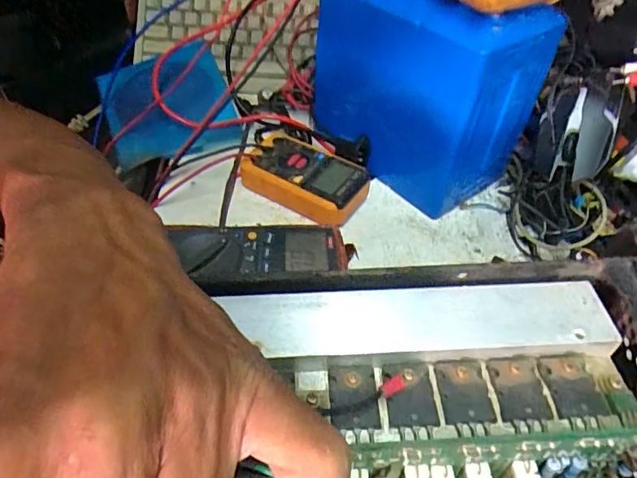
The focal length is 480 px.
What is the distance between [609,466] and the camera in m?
0.202

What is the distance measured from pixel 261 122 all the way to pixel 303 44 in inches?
5.04

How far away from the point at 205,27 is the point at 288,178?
267 millimetres

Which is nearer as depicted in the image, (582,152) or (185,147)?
(582,152)

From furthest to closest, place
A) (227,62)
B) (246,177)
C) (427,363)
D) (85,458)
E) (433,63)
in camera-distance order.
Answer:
(227,62)
(246,177)
(433,63)
(427,363)
(85,458)

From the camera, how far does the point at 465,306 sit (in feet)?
0.716

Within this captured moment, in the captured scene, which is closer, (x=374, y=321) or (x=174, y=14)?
(x=374, y=321)

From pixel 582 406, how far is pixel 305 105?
1.388 ft

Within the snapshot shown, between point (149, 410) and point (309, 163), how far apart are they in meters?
0.345

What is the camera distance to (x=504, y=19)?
1.100 ft

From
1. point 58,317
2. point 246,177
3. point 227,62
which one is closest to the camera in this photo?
point 58,317

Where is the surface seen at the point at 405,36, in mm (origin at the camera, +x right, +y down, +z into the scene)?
(72, -165, 393)

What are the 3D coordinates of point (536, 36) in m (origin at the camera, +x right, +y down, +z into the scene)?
(0.164, -0.152, 0.361)

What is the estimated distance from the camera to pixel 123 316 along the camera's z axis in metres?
0.145

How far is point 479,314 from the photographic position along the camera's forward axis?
215 mm

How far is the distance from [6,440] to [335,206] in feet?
1.071

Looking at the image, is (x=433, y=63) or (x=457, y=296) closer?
(x=457, y=296)

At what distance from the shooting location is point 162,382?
0.412ft

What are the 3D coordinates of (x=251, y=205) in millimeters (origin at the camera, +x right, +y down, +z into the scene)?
(-63, -32, 452)

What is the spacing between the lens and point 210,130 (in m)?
0.511

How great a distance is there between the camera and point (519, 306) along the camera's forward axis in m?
0.217

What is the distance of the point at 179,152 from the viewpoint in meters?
0.489
